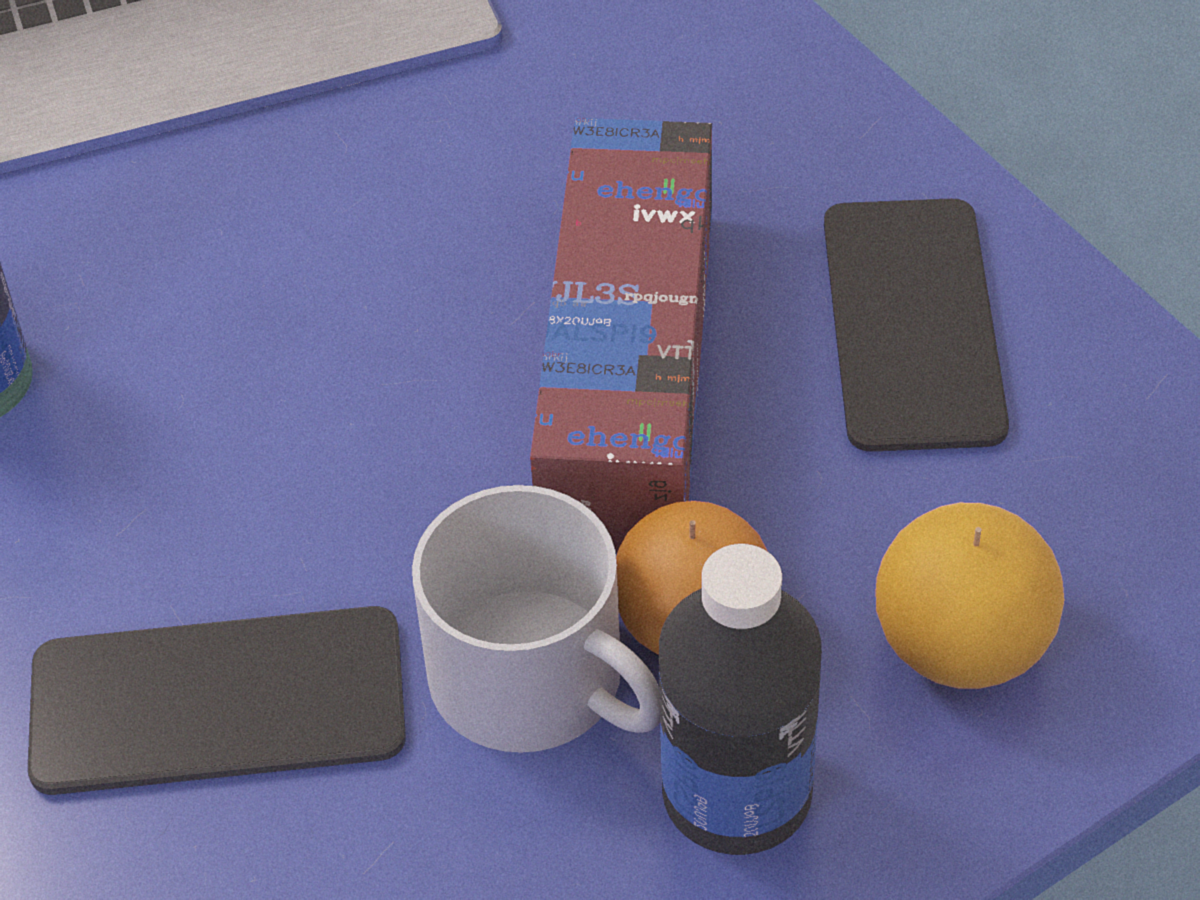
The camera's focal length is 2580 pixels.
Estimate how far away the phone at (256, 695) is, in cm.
111.1
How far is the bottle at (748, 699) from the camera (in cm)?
101.2
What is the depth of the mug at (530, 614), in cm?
110.4
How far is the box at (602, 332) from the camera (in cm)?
116.5
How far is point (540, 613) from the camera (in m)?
1.15
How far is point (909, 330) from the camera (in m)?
1.24
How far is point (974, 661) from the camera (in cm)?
107.5
